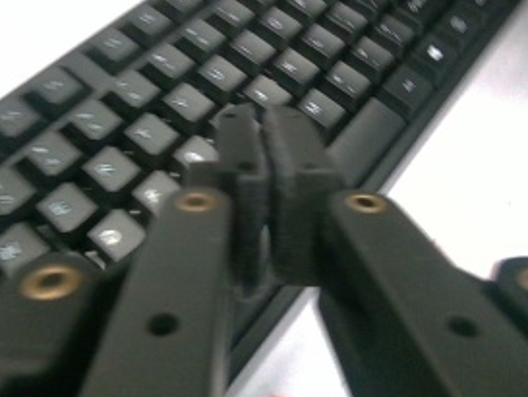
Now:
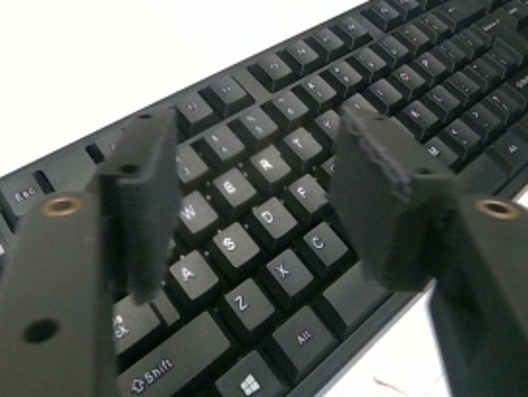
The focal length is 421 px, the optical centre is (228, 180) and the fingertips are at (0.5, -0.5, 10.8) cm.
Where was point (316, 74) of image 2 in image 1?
[166, 43]
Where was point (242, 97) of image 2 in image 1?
[76, 91]
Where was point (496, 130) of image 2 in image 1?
[387, 67]
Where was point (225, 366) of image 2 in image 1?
out of view
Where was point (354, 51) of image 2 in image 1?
[213, 3]
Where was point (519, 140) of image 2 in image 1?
[415, 74]
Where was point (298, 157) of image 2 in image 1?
[147, 152]
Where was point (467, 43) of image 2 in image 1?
out of view
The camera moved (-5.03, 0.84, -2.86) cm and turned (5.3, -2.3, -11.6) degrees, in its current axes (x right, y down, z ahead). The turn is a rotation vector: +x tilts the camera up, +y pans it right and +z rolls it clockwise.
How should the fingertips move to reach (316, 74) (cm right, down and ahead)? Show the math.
Match in image 1: (166, 43)
Lens distortion: small
Corrected for the turn = (166, 43) rotated by (-5.3, 2.3, 11.6) degrees = (208, 78)
Shift in x = 208 - 316 = -108 px
Pixels from centre = 208 - 228 = -20 px
Depth = (focal length * move right - pixels from centre * move ahead) / shift = (421 * (-5.03) - (-20) * (-2.86)) / (-108) = (-2117.63 - 57.2) / (-108) = -2174.83 / (-108) = 20.1 cm
Right of the camera = (x - centre x) * depth / focal length = (316 - 228) * 20.1 / 421 = 4.2 cm
Down from the camera = (y - centre y) * depth / focal length = (74 - 180) * 20.1 / 421 = -5.1 cm
From the fingertips = (right, down, depth) - fingertips = (4.2, -5.1, 20.1) - (0.5, -0.5, 10.8) = (3.7, -4.6, 9.3) cm
Between the fingers? no
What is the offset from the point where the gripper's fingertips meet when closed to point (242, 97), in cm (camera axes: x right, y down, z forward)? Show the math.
Match in image 1: (76, 91)
Lens distortion: small
Corrected for the turn = (76, 91) rotated by (-5.3, 2.3, 11.6) degrees = (114, 106)
Shift in x = 114 - 242 = -128 px
Pixels from centre = 114 - 228 = -114 px
Depth = (focal length * move right - pixels from centre * move ahead) / shift = (421 * (-5.03) - (-114) * (-2.86)) / (-128) = (-2117.63 - 326.04) / (-128) = -2443.67 / (-128) = 19.1 cm
Right of the camera = (x - centre x) * depth / focal length = (242 - 228) * 19.1 / 421 = 0.6 cm
Down from the camera = (y - centre y) * depth / focal length = (97 - 180) * 19.1 / 421 = -3.8 cm
From the fingertips = (right, down, depth) - fingertips = (0.6, -3.8, 19.1) - (0.5, -0.5, 10.8) = (0.1, -3.3, 8.3) cm
Between the fingers? no
